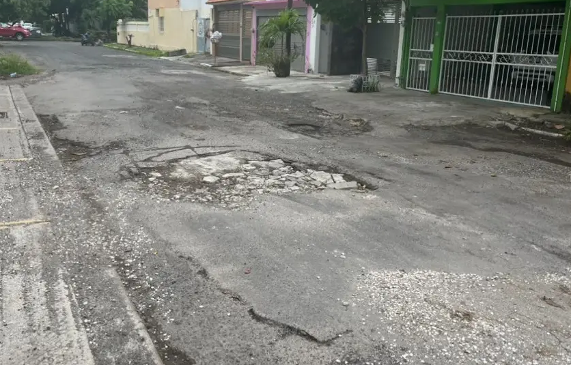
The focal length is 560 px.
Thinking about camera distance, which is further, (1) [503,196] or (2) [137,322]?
(1) [503,196]

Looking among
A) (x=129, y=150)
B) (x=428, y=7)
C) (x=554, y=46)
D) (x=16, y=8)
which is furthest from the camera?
(x=16, y=8)

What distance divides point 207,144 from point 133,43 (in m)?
41.2

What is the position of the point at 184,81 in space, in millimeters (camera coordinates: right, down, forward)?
(-3340, -3348, 18356)

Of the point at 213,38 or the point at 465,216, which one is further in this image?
the point at 213,38

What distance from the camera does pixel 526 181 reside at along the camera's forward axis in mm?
7090

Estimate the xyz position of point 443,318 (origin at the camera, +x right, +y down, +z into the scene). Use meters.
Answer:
(1.05, 0.90, 3.71)

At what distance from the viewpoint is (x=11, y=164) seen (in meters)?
7.24

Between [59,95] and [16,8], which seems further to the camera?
[16,8]

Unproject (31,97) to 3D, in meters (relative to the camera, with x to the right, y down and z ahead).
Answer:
(-6.22, -2.08, 13.49)

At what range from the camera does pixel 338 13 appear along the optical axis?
52.9 feet

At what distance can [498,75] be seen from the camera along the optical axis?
1371 cm

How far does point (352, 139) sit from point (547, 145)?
322 centimetres

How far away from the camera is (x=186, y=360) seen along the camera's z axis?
10.5 feet

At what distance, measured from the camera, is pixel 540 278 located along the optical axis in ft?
14.3

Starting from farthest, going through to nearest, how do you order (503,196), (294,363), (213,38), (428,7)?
(213,38), (428,7), (503,196), (294,363)

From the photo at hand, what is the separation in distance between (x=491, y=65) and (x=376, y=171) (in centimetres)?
776

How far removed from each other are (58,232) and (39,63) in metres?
21.9

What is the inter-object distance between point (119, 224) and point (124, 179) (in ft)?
5.08

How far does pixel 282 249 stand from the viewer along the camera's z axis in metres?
4.79

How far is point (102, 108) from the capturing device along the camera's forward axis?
38.7ft

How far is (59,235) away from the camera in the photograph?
16.3ft

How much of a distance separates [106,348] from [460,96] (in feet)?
43.2
